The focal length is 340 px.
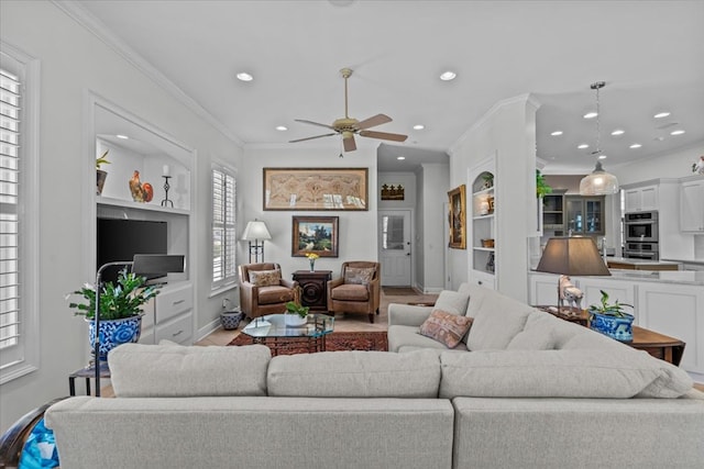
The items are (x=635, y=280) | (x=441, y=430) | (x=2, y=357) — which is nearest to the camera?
(x=441, y=430)

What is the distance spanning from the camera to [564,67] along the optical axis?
10.7 feet

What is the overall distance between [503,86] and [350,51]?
1783 mm

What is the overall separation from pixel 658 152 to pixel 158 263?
334 inches

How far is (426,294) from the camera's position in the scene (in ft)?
24.3

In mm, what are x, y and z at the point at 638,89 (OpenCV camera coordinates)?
(3133, -1587, 3721)

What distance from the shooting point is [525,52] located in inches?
117

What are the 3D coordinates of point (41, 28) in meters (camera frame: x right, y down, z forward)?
(-1.98, -1.32, 2.17)

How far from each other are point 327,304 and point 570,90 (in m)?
4.25

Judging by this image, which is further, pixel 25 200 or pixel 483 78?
pixel 483 78

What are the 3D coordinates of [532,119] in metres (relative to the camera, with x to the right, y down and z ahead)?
(2.16, -1.38, 4.06)

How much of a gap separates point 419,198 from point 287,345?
5260 millimetres

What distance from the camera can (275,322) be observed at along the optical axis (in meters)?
3.41

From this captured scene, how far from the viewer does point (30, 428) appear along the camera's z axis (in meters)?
1.28

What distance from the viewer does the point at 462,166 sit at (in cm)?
571

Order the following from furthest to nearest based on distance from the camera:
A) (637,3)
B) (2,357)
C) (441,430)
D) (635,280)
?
1. (635,280)
2. (637,3)
3. (2,357)
4. (441,430)

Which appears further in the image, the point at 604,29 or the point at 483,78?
the point at 483,78

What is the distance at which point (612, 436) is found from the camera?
1.09 m

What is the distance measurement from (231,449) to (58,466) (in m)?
0.69

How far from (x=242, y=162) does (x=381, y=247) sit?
13.0 ft

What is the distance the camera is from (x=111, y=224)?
9.63 feet

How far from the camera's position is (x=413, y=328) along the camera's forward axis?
3059 mm
